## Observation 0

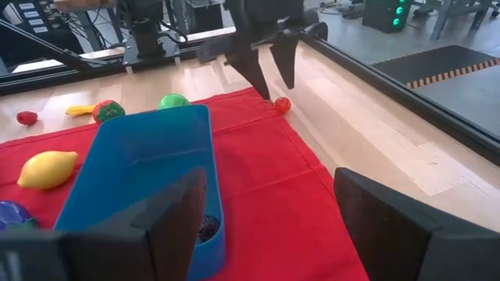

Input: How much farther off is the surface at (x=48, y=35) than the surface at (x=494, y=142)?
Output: About 1281 millimeters.
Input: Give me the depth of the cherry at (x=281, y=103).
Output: About 391 millimeters.
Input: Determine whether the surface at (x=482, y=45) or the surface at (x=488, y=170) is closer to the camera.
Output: The surface at (x=488, y=170).
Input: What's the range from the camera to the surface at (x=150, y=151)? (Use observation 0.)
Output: About 336 millimeters.
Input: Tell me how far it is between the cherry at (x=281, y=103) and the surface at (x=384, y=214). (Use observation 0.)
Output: About 327 millimeters.
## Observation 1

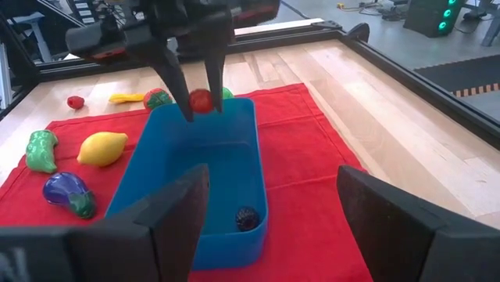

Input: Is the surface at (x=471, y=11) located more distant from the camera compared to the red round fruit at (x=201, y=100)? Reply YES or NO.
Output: YES.
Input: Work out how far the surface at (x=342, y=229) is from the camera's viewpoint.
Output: About 241 millimeters.
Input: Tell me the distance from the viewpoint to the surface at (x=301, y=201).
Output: About 270 millimeters.
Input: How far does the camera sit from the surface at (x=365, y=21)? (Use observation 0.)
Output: About 3363 millimeters.
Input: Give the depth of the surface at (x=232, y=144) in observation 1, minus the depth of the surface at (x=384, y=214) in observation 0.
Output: 278 millimeters.
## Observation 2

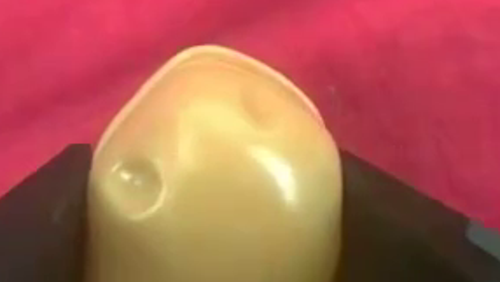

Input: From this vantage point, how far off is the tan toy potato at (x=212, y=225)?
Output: About 83 millimeters.
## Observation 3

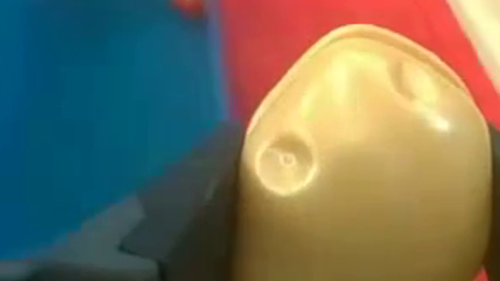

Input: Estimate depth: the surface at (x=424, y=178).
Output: About 83 millimeters.
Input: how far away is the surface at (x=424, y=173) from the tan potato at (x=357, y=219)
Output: About 12 millimeters.
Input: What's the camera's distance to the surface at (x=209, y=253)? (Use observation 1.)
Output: About 197 millimeters.
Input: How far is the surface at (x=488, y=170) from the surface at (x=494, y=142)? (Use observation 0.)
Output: About 40 millimeters.
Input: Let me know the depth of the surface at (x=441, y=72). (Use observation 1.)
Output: About 2254 millimeters.
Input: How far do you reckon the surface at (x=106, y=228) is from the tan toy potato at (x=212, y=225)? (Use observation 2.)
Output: About 16 millimeters.
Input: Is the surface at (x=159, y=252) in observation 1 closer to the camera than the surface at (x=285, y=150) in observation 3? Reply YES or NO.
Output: YES.
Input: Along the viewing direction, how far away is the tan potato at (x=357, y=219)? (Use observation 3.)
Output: About 83 millimeters.
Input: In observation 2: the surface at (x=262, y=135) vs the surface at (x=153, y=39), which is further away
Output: The surface at (x=153, y=39).
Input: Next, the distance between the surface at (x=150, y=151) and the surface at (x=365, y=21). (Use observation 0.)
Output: About 3817 millimeters.
